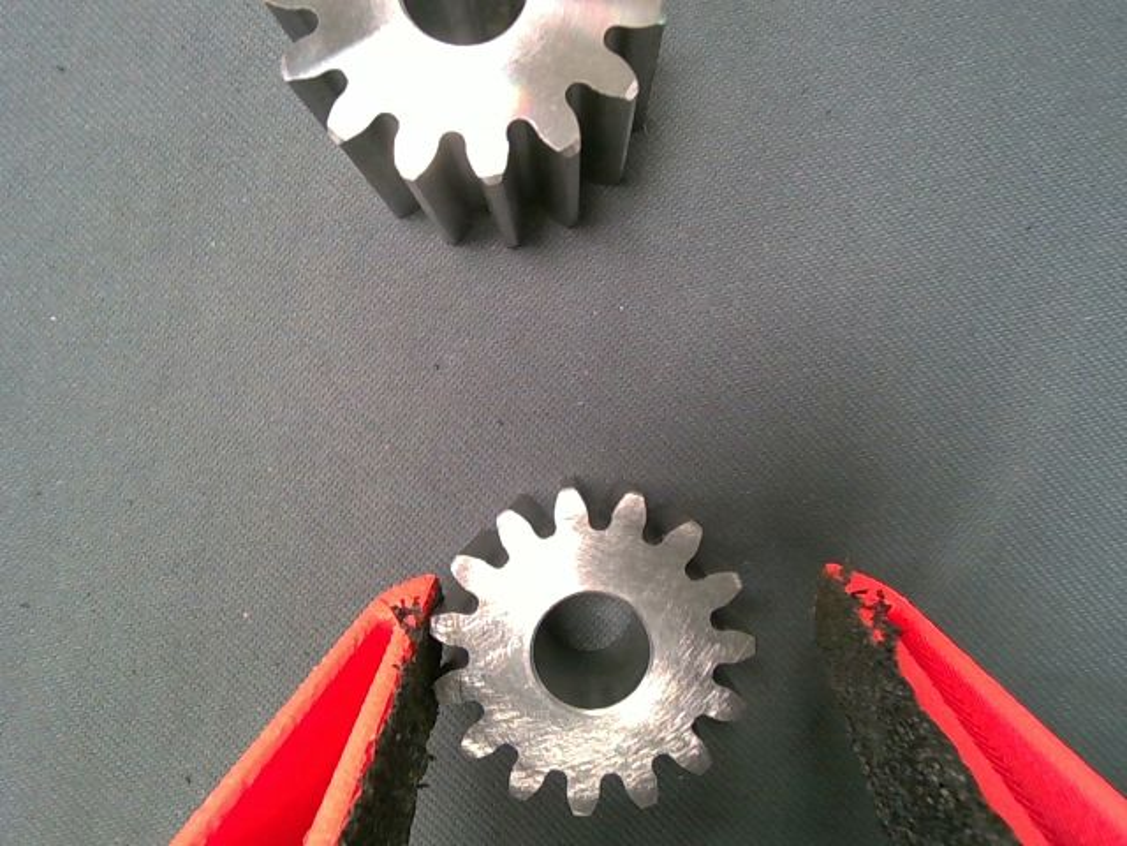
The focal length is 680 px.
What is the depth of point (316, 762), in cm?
6.6
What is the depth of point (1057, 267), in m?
0.103
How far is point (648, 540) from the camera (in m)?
0.087
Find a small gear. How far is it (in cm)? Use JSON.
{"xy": [589, 744], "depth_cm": 8.3}
